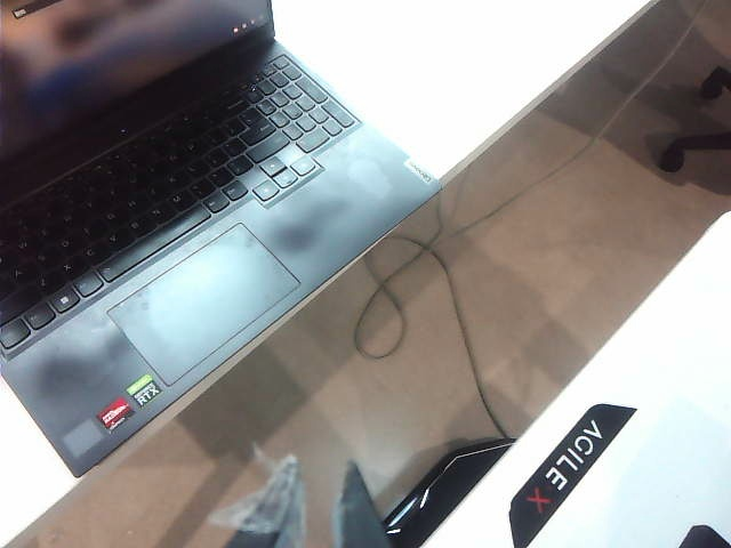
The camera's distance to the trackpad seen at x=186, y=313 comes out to 384 millimetres.
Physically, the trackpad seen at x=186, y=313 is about 118 millimetres in length.
